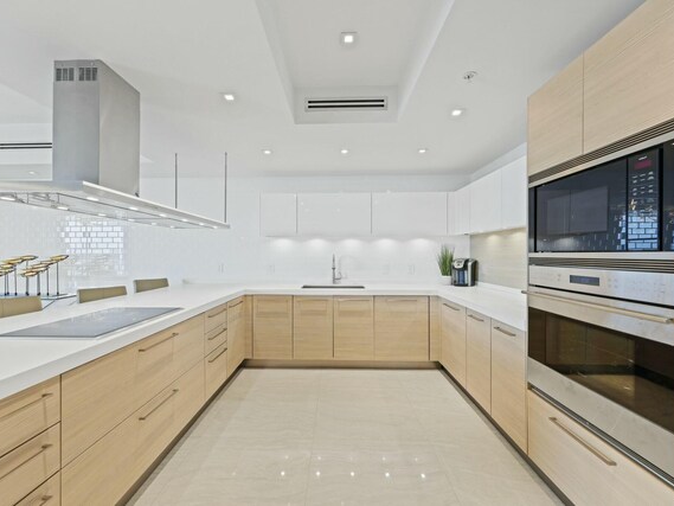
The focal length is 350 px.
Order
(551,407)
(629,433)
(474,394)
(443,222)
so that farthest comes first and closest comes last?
(443,222) → (474,394) → (551,407) → (629,433)

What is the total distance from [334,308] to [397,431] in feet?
4.94

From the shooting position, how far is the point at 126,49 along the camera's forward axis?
1798 mm

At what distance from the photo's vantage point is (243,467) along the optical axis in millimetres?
2031

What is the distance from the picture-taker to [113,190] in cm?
200

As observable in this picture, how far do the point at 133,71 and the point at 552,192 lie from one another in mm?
2389

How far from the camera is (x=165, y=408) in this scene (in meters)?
1.99

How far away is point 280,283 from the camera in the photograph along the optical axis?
4406 mm

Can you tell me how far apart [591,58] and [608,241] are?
0.74m

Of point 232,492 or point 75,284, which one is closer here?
point 232,492

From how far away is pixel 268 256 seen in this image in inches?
181

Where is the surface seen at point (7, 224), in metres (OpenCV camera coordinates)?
(-4.41, -0.38, 4.54)

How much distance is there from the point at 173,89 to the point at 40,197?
101 centimetres

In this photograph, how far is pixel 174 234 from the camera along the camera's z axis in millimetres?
4536

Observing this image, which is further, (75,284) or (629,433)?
(75,284)

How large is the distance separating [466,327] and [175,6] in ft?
9.41

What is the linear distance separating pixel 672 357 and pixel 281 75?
2.21 metres

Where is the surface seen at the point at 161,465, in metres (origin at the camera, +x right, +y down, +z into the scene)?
(-1.03, 1.24, 2.03)

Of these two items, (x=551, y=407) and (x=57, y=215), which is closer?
(x=551, y=407)

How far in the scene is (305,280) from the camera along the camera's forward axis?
4.54 metres

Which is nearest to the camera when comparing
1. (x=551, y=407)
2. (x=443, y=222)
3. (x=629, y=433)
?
(x=629, y=433)

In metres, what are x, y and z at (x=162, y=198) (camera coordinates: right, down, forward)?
(-2.31, -0.72, 4.58)

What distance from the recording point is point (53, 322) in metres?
1.77
